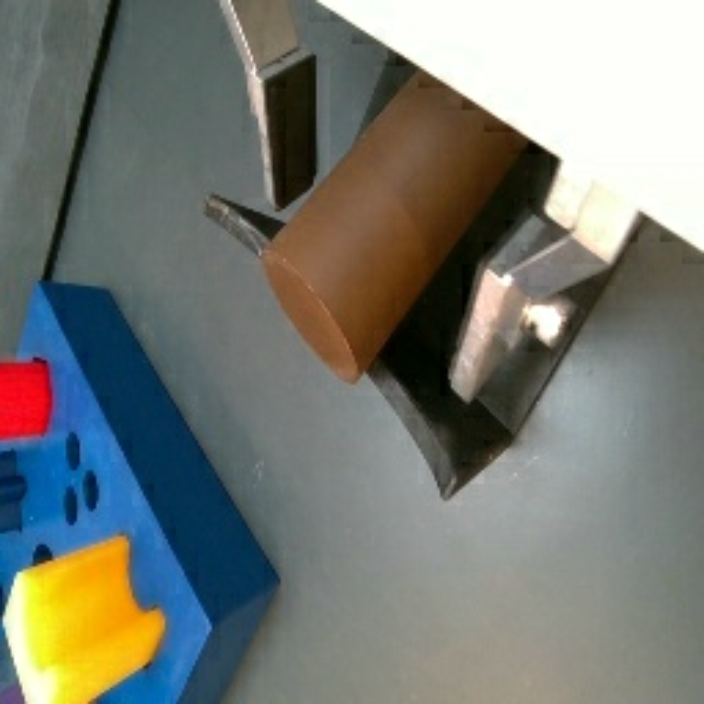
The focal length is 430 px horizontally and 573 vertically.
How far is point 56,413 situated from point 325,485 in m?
0.192

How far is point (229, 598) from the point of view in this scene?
217 mm

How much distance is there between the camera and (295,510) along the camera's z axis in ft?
0.780

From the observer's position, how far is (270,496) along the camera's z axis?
0.248 metres

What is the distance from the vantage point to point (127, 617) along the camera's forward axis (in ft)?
0.741

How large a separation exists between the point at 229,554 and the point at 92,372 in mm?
126

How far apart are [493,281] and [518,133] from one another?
5.8 cm

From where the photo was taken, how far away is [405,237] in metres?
0.121

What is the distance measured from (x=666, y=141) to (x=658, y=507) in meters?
0.127

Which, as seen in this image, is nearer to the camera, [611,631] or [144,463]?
[611,631]

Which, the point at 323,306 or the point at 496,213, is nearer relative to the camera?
the point at 323,306

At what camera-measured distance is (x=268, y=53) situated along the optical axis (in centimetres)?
13.3

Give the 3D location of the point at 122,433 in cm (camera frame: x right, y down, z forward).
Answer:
(-12.9, 3.4, 25.0)

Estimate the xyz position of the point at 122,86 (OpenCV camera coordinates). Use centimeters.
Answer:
(-17.2, -15.6, 33.0)

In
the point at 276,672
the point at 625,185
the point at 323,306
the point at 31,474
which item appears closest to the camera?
the point at 625,185

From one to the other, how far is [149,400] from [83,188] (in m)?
0.177

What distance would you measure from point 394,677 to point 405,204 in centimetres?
17.0

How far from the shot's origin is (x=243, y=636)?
240mm

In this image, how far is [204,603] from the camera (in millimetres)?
208

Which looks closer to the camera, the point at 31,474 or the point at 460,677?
the point at 460,677

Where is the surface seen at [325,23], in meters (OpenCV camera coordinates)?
(-0.009, -0.132, 0.227)

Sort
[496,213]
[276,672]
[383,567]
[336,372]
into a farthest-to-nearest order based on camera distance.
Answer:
[276,672] > [383,567] > [496,213] > [336,372]

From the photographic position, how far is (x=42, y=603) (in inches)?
7.93
